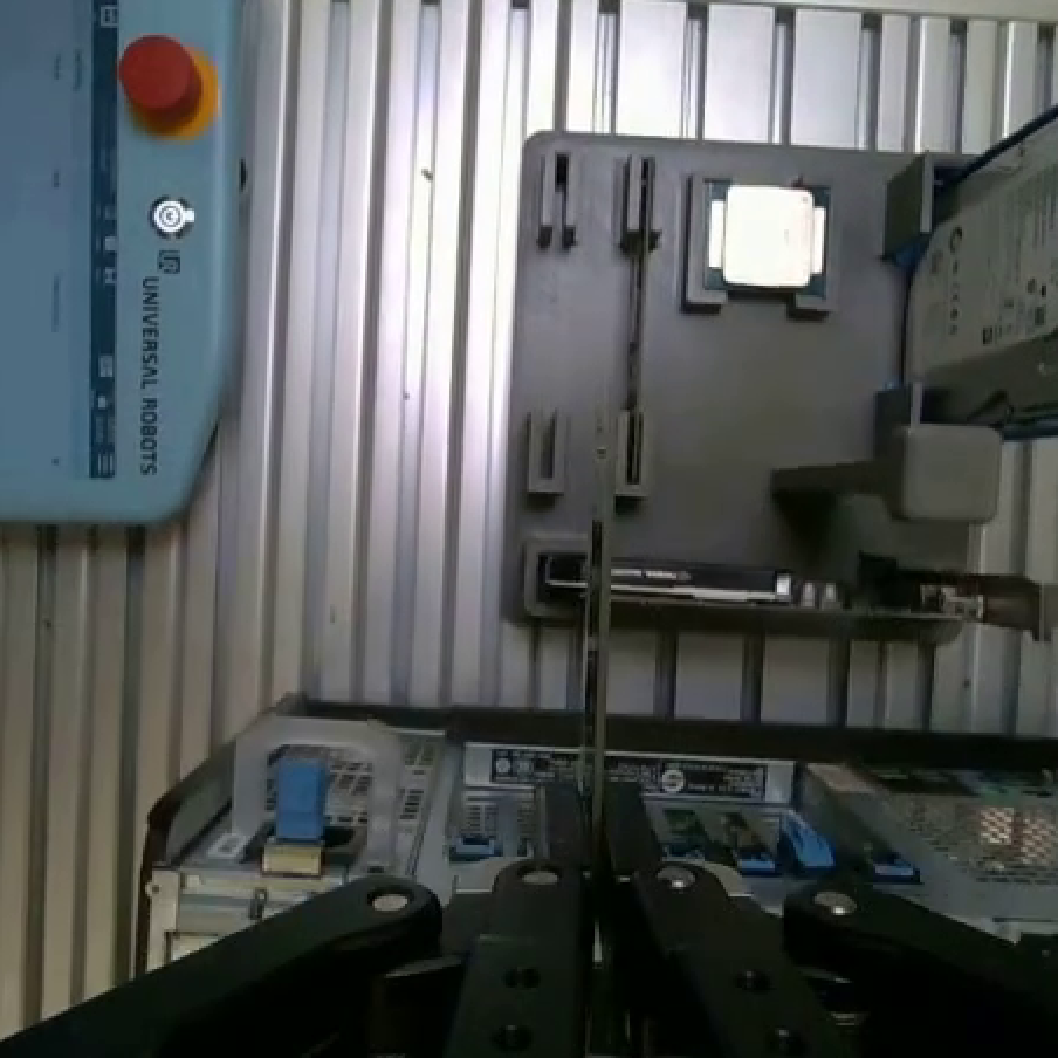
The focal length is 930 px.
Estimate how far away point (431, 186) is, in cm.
40.9
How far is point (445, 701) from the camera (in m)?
0.411
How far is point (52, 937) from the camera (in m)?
0.407
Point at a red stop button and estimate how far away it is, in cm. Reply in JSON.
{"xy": [160, 73], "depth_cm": 34.5}
